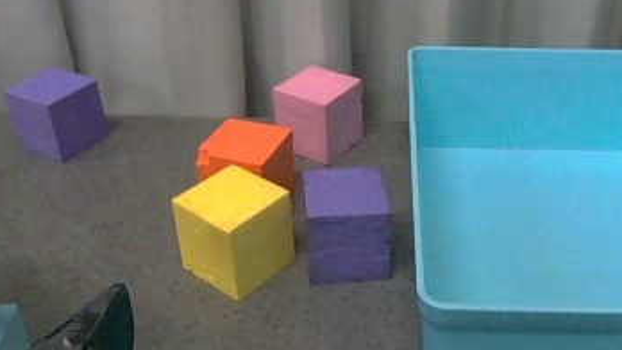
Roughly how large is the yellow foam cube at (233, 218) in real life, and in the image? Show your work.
Actual size ≈ 9.2 cm
Opposite edges: (225, 169), (246, 295)
Size in the image = sqrt((246 - 225)^2 + (295 - 169)^2) = 128 px
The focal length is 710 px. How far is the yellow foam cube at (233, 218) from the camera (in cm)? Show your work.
Distance from the camera = focal length * actual size / size in the image = 710 * 9.2 / 128 = 51.0 cm
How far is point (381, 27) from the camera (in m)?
0.729
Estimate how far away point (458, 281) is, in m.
0.509
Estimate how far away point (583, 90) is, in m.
0.638
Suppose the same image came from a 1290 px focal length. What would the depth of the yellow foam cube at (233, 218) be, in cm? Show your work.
Distance from the camera = focal length * actual size / size in the image = 1290 * 9.2 / 128 = 92.7 cm
